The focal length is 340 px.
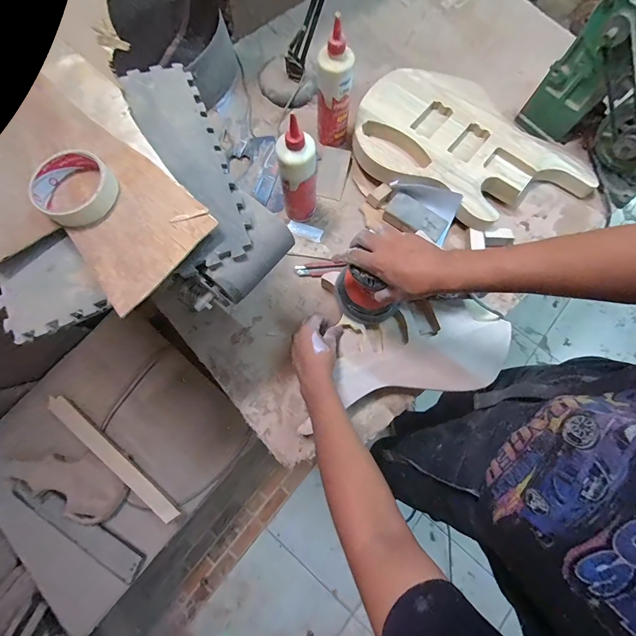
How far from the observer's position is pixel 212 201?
400mm

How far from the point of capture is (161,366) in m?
1.08

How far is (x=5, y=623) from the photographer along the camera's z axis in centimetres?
88.8

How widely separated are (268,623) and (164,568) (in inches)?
15.59

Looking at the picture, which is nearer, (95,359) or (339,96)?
(339,96)

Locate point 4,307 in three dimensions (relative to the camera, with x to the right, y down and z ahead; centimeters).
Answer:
(-36.4, -1.2, 39.0)

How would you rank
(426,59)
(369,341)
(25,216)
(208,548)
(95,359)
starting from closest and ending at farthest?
(25,216)
(369,341)
(426,59)
(95,359)
(208,548)

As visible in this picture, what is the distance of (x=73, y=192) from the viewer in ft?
1.28

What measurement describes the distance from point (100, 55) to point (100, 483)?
0.92 m

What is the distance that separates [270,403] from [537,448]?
40.2 centimetres

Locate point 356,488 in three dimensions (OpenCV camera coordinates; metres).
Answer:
(0.041, 0.182, 0.359)

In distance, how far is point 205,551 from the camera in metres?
1.16

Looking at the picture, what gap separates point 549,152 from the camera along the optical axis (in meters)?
0.70

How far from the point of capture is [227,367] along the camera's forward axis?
2.016 feet

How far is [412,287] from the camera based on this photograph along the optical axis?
1.423 feet

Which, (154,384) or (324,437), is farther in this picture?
(154,384)

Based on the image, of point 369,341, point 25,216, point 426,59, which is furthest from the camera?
point 426,59

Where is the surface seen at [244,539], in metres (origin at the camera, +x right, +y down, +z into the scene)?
(-0.256, 0.767, 1.163)

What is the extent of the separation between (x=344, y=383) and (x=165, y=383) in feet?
2.40

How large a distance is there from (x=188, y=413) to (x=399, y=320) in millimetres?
768

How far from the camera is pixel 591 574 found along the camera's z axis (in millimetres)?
229

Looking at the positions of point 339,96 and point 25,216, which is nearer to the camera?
point 25,216

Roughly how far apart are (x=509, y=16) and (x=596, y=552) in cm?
113.0
